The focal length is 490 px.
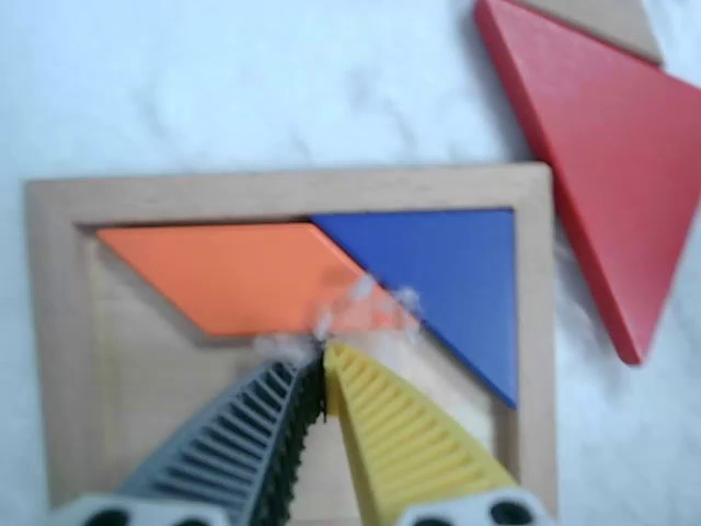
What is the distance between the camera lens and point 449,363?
12.5cm

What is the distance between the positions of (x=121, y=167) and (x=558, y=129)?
103 mm

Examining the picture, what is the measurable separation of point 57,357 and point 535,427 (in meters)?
0.117

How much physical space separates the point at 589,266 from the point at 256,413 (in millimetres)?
86

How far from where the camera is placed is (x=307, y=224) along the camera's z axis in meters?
0.117

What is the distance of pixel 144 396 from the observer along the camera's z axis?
120 millimetres

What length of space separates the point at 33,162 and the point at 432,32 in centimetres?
10.0

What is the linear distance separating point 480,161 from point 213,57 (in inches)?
2.74

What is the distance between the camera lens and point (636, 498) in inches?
5.18

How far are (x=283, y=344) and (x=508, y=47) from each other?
0.087 m

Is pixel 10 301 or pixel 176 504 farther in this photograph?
pixel 10 301

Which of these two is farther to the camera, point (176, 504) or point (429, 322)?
point (429, 322)

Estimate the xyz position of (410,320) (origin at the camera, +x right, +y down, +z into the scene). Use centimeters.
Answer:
(1.4, 1.4, 11.9)

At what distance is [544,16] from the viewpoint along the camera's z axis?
0.118 m

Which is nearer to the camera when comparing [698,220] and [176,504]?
[176,504]

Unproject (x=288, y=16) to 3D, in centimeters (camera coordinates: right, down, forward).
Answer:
(-1.5, -5.9, 11.9)

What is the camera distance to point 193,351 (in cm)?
12.0

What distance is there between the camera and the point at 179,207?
0.378 feet

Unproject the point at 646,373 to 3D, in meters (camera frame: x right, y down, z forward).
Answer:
(0.078, 0.029, 0.131)

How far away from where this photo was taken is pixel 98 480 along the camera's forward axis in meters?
0.120

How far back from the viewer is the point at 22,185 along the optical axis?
11.6cm
